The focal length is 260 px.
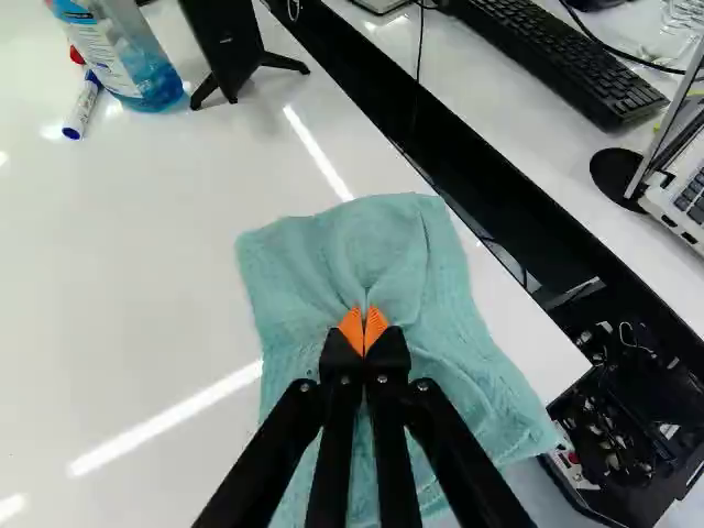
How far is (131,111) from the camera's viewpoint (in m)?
0.32

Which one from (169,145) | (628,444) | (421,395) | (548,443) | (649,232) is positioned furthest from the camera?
(628,444)

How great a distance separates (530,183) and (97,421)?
1.393 ft

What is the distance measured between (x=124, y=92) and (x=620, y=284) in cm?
55.8

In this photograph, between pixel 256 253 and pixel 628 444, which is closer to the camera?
pixel 256 253

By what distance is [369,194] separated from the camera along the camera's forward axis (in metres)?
0.27

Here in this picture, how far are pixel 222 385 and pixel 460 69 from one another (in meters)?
0.45

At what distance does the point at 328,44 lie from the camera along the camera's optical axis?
432 millimetres

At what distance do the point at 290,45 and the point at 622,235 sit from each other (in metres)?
0.47

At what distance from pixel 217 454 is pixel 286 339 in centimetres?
8.7

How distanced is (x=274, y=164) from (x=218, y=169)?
5.9 centimetres

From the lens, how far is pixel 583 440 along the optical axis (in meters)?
0.72

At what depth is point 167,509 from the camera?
0.535ft

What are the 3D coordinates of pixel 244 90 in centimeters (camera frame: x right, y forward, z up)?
(-15.0, 33.2, 23.4)

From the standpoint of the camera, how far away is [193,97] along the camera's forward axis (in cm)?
30.6

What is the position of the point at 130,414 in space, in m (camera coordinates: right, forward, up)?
(-0.167, 0.185, -0.100)

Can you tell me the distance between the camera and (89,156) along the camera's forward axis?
284mm

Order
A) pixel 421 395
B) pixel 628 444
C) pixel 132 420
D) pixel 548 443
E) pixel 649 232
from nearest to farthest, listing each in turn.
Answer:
pixel 421 395 < pixel 548 443 < pixel 132 420 < pixel 649 232 < pixel 628 444

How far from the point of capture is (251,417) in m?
0.19

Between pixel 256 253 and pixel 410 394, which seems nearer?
pixel 410 394

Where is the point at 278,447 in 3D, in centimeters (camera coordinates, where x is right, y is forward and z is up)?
(-3.1, 9.8, -6.5)

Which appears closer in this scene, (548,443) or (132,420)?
(548,443)

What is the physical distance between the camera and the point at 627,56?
363 mm
